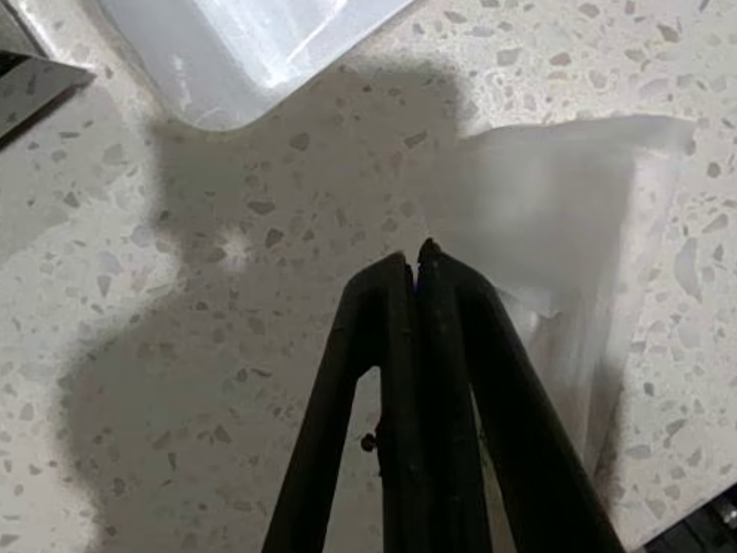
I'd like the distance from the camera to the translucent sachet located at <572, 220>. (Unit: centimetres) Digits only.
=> 20.3
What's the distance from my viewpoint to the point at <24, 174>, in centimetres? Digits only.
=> 20.8
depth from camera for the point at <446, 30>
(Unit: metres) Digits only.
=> 0.206
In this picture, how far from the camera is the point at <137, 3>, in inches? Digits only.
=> 9.3
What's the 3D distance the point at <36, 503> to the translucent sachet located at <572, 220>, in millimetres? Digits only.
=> 135
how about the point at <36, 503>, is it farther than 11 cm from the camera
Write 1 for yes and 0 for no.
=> 1
